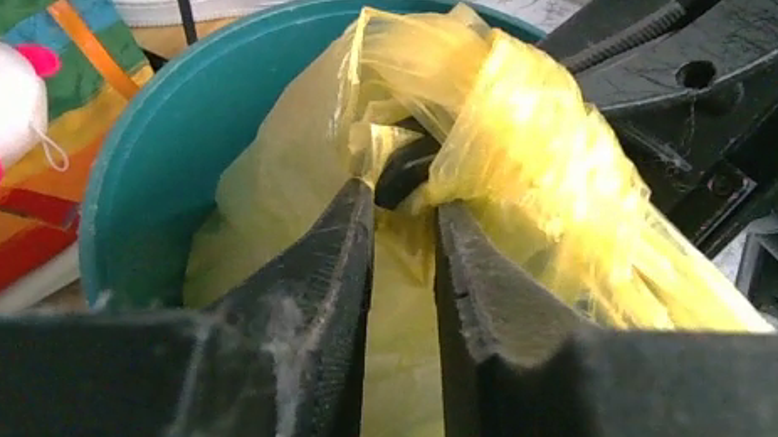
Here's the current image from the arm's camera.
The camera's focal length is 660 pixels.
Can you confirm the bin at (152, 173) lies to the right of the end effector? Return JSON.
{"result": false}

